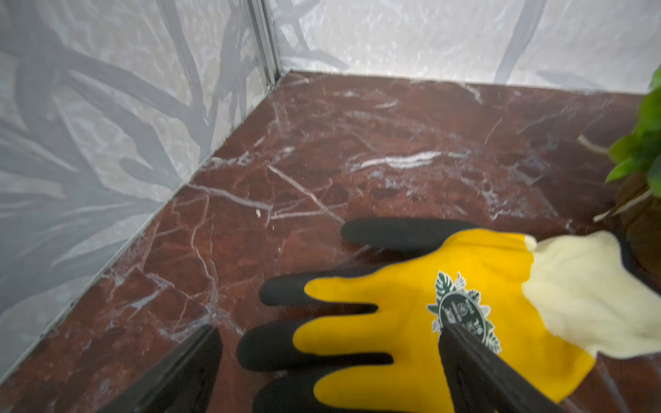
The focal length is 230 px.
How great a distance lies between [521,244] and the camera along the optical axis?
0.480ft

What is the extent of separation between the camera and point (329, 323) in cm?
12.2

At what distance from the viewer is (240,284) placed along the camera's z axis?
0.176m

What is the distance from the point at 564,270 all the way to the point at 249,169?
0.893ft

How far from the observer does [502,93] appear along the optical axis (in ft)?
1.033

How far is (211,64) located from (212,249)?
0.277 metres

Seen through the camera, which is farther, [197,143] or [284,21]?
[284,21]

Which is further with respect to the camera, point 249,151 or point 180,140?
point 180,140

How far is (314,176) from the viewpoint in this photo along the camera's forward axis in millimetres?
243

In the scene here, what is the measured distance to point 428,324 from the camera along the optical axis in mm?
127

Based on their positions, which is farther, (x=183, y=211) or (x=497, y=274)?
(x=183, y=211)

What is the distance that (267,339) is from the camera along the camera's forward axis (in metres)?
0.119

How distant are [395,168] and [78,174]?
308 mm

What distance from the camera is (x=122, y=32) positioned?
0.766ft

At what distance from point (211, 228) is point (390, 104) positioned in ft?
0.868

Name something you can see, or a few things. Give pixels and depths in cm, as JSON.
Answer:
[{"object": "yellow glove", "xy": [411, 321], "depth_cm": 12.8}]

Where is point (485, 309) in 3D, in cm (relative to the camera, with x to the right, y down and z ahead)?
(9.1, 5.7, 13.5)

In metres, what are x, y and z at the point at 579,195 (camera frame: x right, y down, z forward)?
(0.221, -0.008, 0.204)
